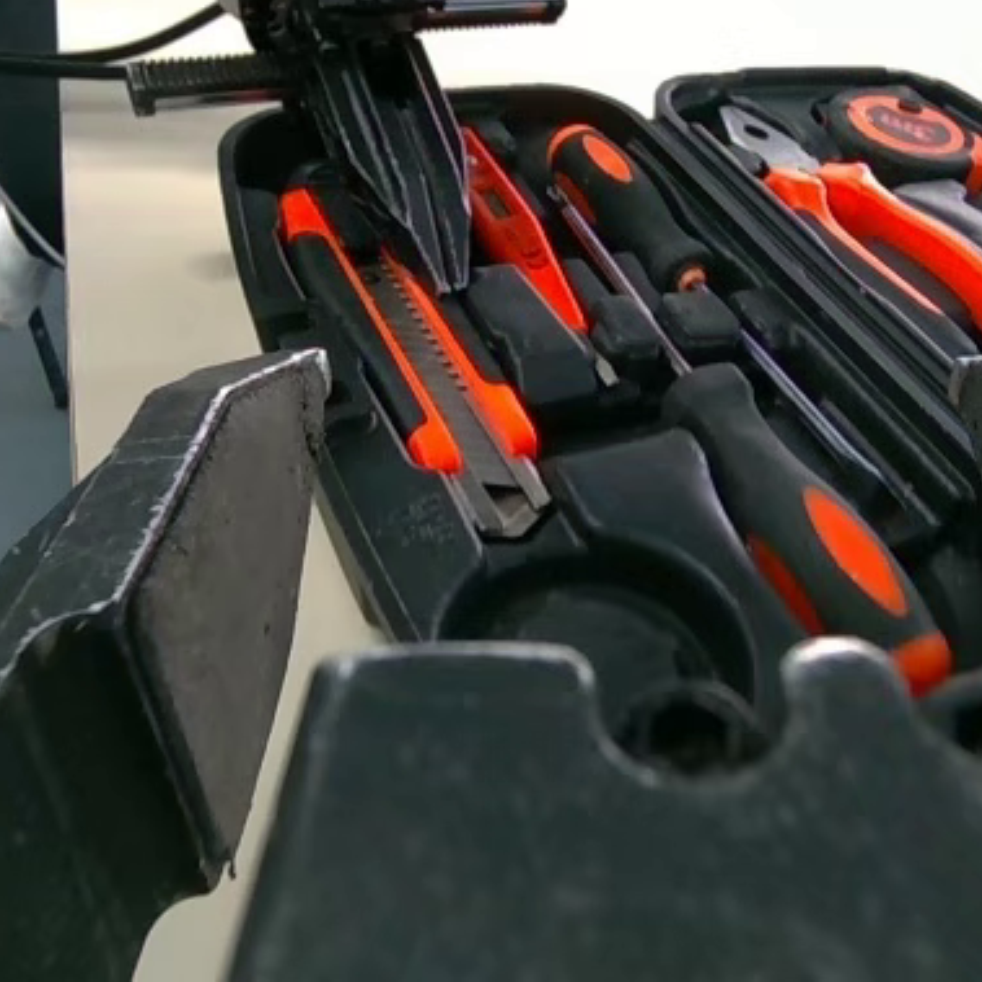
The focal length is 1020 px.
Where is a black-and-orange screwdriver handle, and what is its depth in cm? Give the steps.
Location: (814, 553)
Edge pixels: (759, 569), (845, 502)
Apparent size = sqrt((845 - 759)^2 + (569 - 502)^2) = 109 px
Actual size ≈ 2.4 cm
Depth = focal length * actual size / apparent size = 1020 * 2.4 / 109 = 22.5 cm
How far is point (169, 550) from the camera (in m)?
0.063
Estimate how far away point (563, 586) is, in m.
0.208
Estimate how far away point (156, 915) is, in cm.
6.6
